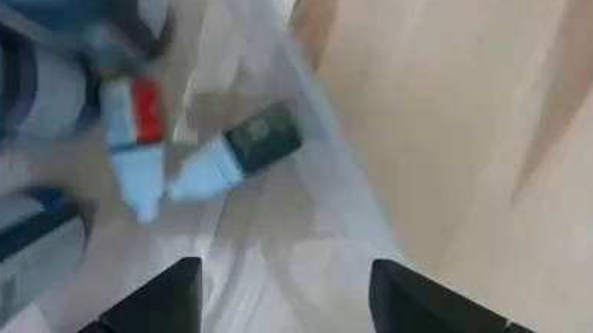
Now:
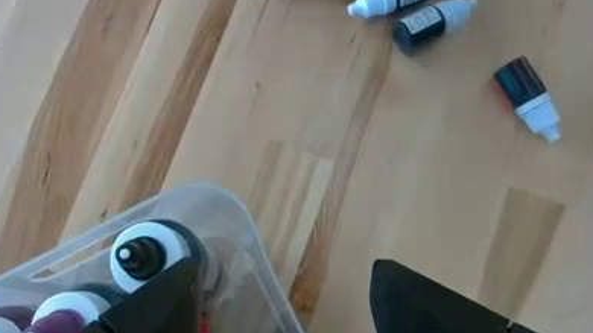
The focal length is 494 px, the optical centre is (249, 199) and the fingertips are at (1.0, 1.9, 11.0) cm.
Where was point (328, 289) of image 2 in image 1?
[338, 37]
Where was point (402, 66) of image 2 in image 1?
out of view
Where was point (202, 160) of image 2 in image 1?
out of view
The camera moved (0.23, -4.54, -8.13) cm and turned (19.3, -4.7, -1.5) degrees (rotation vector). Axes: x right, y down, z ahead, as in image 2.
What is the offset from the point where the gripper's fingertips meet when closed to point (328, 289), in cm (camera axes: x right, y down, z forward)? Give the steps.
In image 1: (338, 37)
Lens distortion: small
Without the rotation = (338, 37) rotated by (-19.3, 4.7, 1.5) degrees = (377, 210)
Disparity in y = 210 - 289 = -79 px
Pixels from centre = 210 - 199 = 11 px
Depth = (focal length * move down - pixels from centre * move ahead) / disparity = (494 * (-4.54) - 11 * (-8.13)) / (-79) = (-2242.76 - (-89.43)) / (-79) = -2153.33 / (-79) = 27.3 cm
Right of the camera = (x - centre x) * depth / focal length = (328 - 249) * 27.3 / 494 = 4.4 cm
Down from the camera = (y - centre y) * depth / focal length = (289 - 199) * 27.3 / 494 = 5.0 cm
From the fingertips = (right, down, depth) - fingertips = (4.4, 5.0, 27.3) - (1.0, 1.9, 11.0) = (3.4, 3.1, 16.3) cm
Is that point where the fingertips would close? no
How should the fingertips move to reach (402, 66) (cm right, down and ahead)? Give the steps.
In image 1: out of view, so can't triangulate
Depth ≈ 28.7 cm
Right of the camera = (x - centre x) * depth / focal length = (402 - 249) * 28.7 / 494 = 8.9 cm
Down from the camera = (y - centre y) * depth / focal length = (66 - 199) * 28.7 / 494 = -7.7 cm
From the fingertips = (right, down, depth) - fingertips = (8.9, -7.7, 28.7) - (1.0, 1.9, 11.0) = (7.9, -9.6, 17.7) cm
Is that point where the fingertips would close? no
